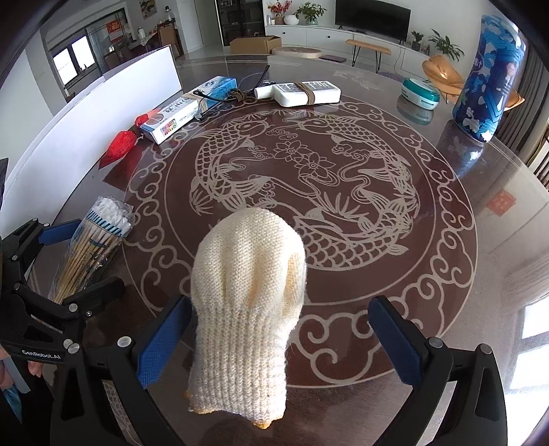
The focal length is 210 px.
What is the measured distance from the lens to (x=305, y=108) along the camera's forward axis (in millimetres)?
226

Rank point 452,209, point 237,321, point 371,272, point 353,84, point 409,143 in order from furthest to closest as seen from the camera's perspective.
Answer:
point 353,84 > point 409,143 > point 452,209 > point 371,272 > point 237,321

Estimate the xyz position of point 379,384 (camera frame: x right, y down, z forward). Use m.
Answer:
(0.062, 0.090, 0.094)

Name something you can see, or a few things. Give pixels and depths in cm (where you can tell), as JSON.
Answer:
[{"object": "swab bag", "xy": [93, 240]}, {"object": "cream knitted glove", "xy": [247, 292], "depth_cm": 8.7}]

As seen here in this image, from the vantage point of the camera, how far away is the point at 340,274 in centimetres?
12.9

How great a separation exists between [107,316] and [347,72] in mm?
507

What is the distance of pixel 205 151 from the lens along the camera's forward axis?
195 millimetres

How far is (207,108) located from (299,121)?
12.7 centimetres

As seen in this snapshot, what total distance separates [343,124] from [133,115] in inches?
12.60

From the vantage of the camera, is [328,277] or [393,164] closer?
[328,277]

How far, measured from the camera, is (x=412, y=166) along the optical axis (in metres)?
0.17

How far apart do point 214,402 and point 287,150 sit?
197mm

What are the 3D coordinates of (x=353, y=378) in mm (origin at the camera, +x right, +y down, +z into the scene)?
(45, 84, 98)

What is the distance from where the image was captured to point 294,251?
9.4 cm

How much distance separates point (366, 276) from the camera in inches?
5.03

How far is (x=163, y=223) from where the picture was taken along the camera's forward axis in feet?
0.51

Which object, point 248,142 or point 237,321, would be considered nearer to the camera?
point 237,321

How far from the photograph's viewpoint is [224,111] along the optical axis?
0.23m
